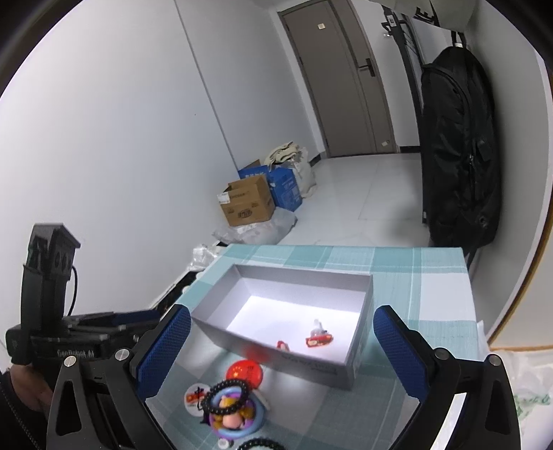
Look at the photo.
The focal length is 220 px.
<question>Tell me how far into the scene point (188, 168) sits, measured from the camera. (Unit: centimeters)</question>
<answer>112.0 cm.</answer>
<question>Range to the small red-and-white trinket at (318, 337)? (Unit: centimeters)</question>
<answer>19.6 cm.</answer>
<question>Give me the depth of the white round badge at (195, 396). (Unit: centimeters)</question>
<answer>17.4 cm.</answer>
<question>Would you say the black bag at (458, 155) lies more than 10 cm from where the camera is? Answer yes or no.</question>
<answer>Yes.</answer>
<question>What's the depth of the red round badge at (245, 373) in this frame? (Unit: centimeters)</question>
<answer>19.1 cm.</answer>
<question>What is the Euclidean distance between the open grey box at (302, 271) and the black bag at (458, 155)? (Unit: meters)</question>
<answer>0.338 m.</answer>
